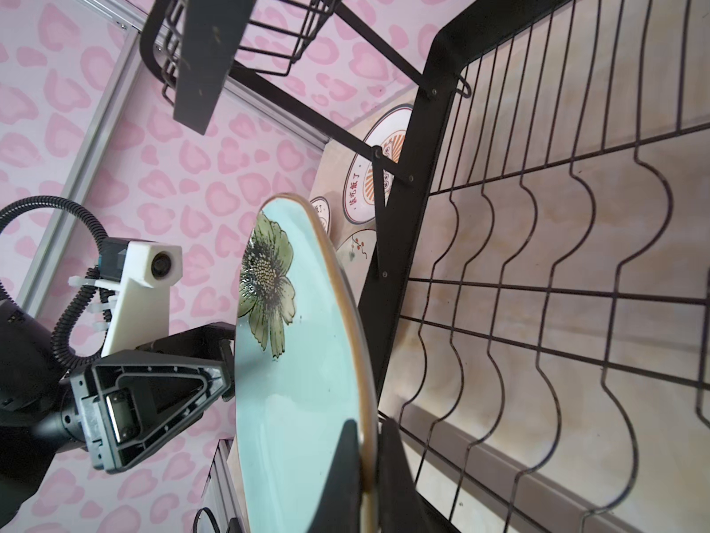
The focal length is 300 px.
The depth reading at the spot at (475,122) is 12.6 inches.
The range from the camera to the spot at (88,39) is 22.4 inches.
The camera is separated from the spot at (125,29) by 22.9 inches.
